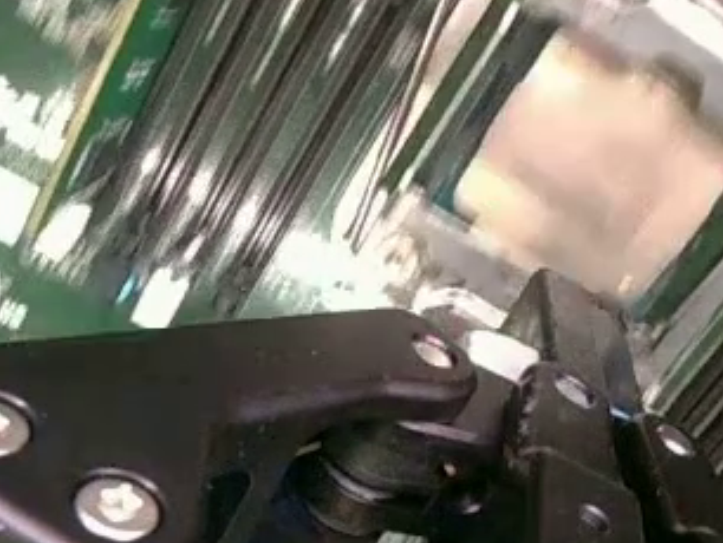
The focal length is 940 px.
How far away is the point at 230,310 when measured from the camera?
196mm

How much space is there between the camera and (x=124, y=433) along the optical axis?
0.265 feet

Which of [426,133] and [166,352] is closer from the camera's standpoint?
[166,352]

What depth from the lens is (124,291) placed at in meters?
0.184

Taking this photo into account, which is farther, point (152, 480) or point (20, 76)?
point (20, 76)

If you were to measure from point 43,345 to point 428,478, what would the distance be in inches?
1.89

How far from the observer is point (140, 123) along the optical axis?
7.24 inches

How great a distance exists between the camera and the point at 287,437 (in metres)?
0.098

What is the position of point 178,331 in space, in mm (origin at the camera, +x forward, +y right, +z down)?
(99, -18, 6)

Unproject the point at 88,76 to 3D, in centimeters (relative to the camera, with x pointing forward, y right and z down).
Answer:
(18.7, -5.0, -3.5)

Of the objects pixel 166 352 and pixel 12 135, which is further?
pixel 12 135

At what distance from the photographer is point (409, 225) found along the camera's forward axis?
183mm

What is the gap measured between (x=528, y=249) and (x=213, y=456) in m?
0.106

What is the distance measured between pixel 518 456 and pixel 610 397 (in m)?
0.035

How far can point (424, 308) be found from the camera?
18.9cm

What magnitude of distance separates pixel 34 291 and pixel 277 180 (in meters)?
0.058

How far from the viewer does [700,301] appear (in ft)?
0.604

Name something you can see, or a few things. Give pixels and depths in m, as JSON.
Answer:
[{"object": "cpu", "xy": [610, 175], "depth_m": 0.173}]
